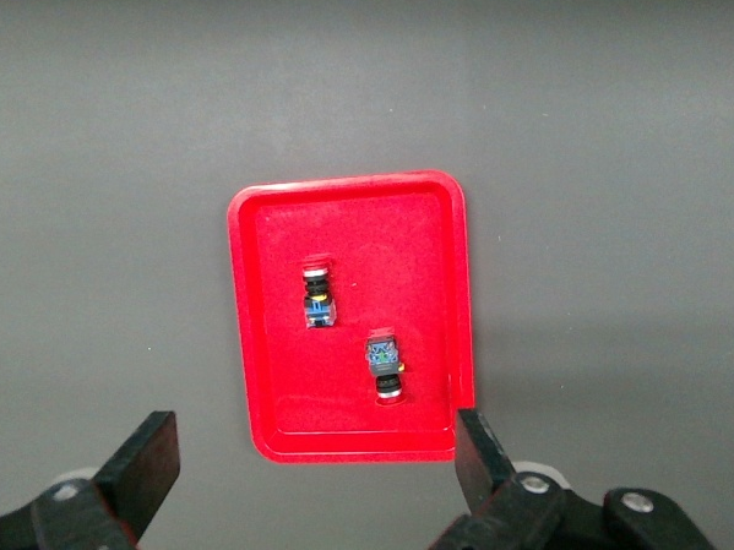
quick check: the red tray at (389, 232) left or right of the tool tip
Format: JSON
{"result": "right"}
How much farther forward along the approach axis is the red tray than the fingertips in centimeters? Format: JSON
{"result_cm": 39.2}
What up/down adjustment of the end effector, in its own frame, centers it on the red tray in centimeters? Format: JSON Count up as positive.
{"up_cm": 6.2}
